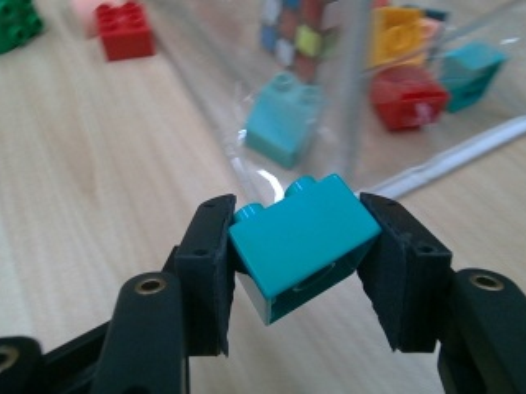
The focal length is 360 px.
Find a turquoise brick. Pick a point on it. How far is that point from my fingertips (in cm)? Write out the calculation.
Where the fingertips would meet: pixel (295, 218), depth ≈ 11.2 cm
Turquoise brick: pixel (303, 240), depth ≈ 8.0 cm
Ahead = object depth − fingertip depth = 8.0 − 11.2 = -3.2 cm
Right of the fingertips ≈ -0.1 cm
Down from the fingertips ≈ 0.3 cm
Total distance = √(ahead² + right² + down²) = √((-3.2)² + (-0.1)² + 0.3²) = 3.2 cm
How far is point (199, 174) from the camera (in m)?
0.186
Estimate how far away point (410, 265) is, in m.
0.070
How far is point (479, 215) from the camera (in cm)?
18.5
